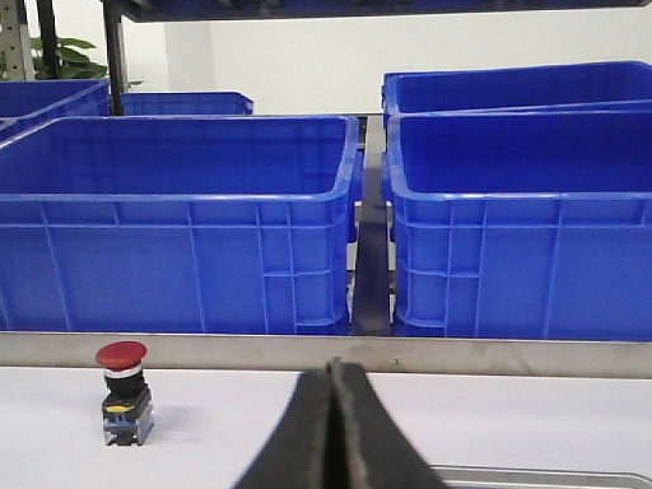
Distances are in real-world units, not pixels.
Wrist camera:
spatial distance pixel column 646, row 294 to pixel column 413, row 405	0.230 m
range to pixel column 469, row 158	0.829 m
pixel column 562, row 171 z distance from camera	0.824 m
